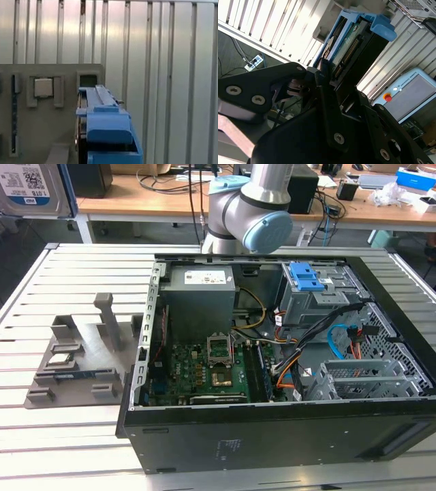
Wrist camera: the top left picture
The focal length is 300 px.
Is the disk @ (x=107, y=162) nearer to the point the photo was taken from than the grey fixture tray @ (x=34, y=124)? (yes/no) Yes
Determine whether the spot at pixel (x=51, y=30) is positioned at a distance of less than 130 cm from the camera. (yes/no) Yes
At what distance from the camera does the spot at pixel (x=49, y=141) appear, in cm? 53.1 cm
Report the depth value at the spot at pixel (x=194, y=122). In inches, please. 21.9 in
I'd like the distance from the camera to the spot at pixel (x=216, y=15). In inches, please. 21.8 in
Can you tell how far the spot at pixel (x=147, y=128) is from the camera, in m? 0.551 m
